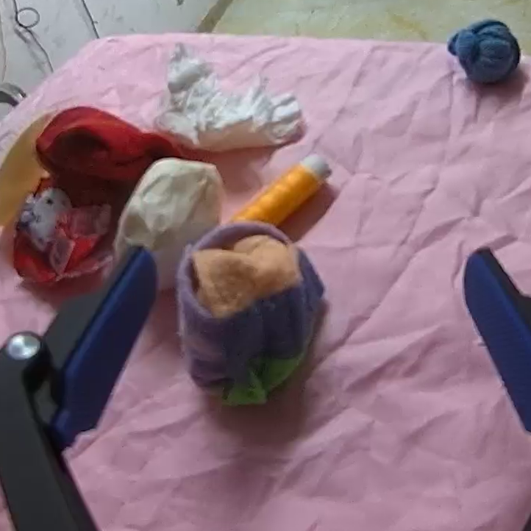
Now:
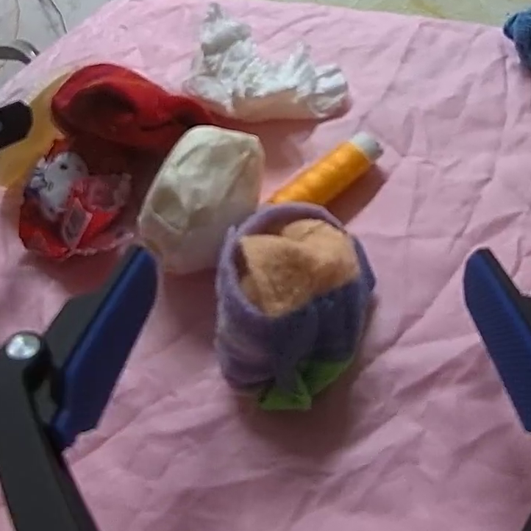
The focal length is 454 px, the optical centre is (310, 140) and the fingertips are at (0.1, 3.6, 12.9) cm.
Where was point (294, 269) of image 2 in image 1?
[236, 277]
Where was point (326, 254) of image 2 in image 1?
[266, 263]
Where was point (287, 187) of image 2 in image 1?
[246, 209]
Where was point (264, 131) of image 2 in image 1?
[226, 159]
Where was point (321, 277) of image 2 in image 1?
[262, 283]
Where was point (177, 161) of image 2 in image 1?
[143, 191]
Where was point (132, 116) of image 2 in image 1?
[106, 153]
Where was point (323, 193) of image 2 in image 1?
[277, 212]
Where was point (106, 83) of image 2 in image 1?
[82, 125]
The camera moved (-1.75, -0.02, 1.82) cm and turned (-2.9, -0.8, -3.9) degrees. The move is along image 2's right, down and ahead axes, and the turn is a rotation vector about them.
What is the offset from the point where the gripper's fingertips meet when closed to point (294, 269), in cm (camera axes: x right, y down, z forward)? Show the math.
Same point in image 1: (236, 277)
Lens distortion: small
With the camera's turn undone = (236, 277) rotated by (2.9, 0.8, 3.9) degrees = (235, 247)
Parallax in x = 235 - 294 = -59 px
Pixels from centre = 235 - 310 = -75 px
Depth = (focal length * move right - pixels from centre * move ahead) / parallax = (454 * (-1.75) - (-75) * 1.82) / (-59) = (-794.5 - (-136.5)) / (-59) = -658 / (-59) = 11.2 cm
Right of the camera = (x - centre x) * depth / focal length = (294 - 310) * 11.2 / 454 = -0.4 cm
Down from the camera = (y - centre y) * depth / focal length = (269 - 140) * 11.2 / 454 = 3.2 cm
From the fingertips = (right, down, depth) - fingertips = (-0.4, 3.2, 11.2) - (0.1, 3.6, 12.9) = (-0.5, -0.4, -1.7) cm
Between the fingers? yes
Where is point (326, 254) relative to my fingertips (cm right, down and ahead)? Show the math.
Same point in image 1: (266, 263)
Lens distortion: small
With the camera's turn undone = (266, 263) rotated by (2.9, 0.8, 3.9) degrees = (266, 236)
Parallax in x = 266 - 326 = -60 px
Pixels from centre = 266 - 310 = -44 px
Depth = (focal length * move right - pixels from centre * move ahead) / parallax = (454 * (-1.75) - (-44) * 1.82) / (-60) = (-794.5 - (-80.08)) / (-60) = -714.42 / (-60) = 11.9 cm
Right of the camera = (x - centre x) * depth / focal length = (326 - 310) * 11.9 / 454 = 0.4 cm
Down from the camera = (y - centre y) * depth / focal length = (254 - 140) * 11.9 / 454 = 3.0 cm
From the fingertips = (right, down, depth) - fingertips = (0.4, 3.0, 11.9) - (0.1, 3.6, 12.9) = (0.3, -0.6, -1.0) cm
Between the fingers? yes
